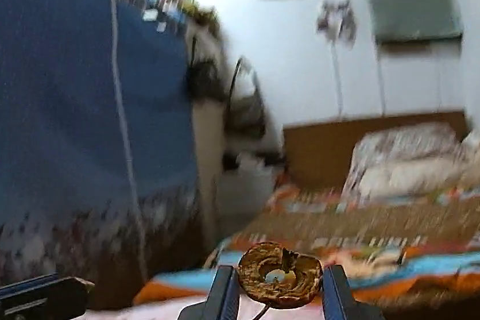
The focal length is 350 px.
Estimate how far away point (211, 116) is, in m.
2.421
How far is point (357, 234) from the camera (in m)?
1.249
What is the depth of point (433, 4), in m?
2.292
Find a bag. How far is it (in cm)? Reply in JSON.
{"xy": [244, 115], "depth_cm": 266.5}
